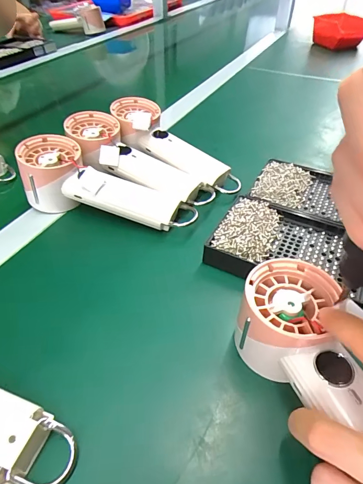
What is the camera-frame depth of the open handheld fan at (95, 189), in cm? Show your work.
Opposite edges: (22, 184), (198, 212)
Real span across the line of sight: about 19.1 cm
Apparent span = sqrt((198 - 22)^2 + (212 - 184)^2) = 178 px
Focal length: about 330 px
Distance = focal length * real span / apparent span = 330 * 19.1 / 178 = 35.4 cm
